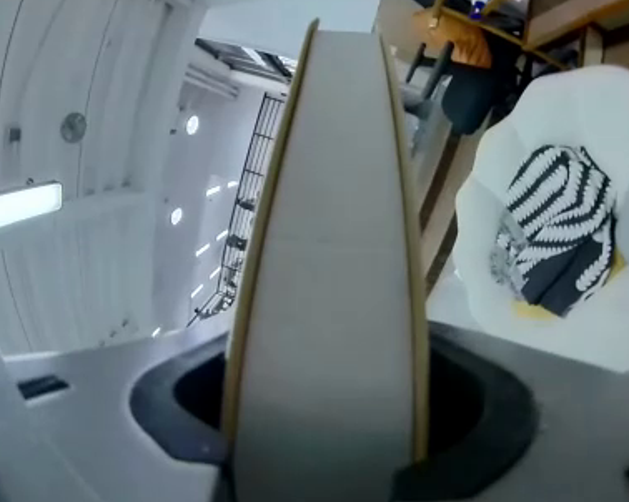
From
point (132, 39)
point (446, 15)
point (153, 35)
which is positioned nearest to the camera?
point (446, 15)

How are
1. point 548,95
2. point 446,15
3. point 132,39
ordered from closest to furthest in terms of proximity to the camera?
point 548,95, point 446,15, point 132,39

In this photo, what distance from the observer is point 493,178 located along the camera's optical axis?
749 millimetres

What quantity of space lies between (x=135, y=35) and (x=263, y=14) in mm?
1153

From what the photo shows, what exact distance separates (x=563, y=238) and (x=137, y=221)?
3.265 metres

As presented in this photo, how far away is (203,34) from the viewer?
240.5cm

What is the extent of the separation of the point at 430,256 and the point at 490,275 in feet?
2.977

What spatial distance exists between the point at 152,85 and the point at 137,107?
253 mm

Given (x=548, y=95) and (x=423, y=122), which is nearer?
(x=548, y=95)

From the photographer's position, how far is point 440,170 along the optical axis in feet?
5.559

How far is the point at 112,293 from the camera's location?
2603 millimetres

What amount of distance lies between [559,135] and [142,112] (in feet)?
9.760

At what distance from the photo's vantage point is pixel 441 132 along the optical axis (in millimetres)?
1704

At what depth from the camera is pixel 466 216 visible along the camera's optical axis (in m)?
0.895

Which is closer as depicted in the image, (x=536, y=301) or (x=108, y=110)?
(x=536, y=301)

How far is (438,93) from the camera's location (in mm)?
1735

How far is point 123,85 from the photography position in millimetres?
1615

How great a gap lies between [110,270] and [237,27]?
3021 millimetres

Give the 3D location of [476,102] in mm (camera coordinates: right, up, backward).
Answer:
(682, 596, -798)

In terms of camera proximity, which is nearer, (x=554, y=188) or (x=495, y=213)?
(x=554, y=188)

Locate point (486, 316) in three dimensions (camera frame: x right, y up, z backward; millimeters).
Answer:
(618, -268, -817)

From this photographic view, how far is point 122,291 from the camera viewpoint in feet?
9.155

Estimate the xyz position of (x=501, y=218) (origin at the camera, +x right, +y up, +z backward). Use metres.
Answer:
(0.665, 0.088, -0.757)
